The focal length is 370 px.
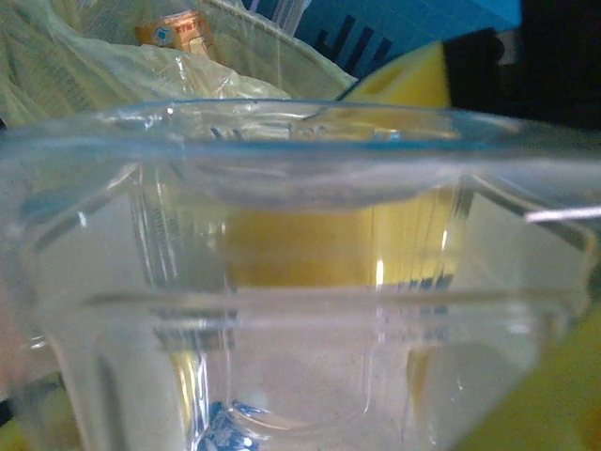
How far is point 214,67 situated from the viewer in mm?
165

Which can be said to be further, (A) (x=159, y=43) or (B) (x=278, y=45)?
(B) (x=278, y=45)

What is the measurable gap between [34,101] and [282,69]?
246mm

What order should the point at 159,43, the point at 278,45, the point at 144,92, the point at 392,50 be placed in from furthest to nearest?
1. the point at 392,50
2. the point at 278,45
3. the point at 159,43
4. the point at 144,92

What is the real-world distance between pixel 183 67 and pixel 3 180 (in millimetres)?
83

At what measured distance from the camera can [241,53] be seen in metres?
0.390

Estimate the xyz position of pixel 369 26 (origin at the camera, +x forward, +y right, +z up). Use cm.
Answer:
(65.5, 12.5, 35.8)

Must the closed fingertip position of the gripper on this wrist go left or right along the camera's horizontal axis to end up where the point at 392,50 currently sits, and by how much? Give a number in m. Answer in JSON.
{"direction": "right", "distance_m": 0.161}

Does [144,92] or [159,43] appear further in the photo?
[159,43]

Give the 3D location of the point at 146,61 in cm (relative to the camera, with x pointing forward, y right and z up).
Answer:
(15.7, -6.7, 7.1)

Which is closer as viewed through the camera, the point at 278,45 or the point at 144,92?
the point at 144,92

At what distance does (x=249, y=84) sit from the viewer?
0.176 m

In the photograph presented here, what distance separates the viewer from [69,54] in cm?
16.2

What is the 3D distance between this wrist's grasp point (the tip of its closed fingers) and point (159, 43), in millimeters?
320

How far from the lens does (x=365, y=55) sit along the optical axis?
675mm

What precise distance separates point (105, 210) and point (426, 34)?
25.18 inches

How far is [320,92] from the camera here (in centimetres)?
35.6

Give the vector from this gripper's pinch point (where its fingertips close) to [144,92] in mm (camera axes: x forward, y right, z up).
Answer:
(68, -71, 93)

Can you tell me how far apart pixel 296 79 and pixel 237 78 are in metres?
0.219

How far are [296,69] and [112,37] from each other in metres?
0.175

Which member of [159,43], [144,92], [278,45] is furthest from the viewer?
[278,45]

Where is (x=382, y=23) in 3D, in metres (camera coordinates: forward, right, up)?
(0.641, 0.145, 0.357)

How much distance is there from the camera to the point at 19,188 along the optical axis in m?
0.122

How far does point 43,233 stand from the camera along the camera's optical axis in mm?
121

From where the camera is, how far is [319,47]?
718mm
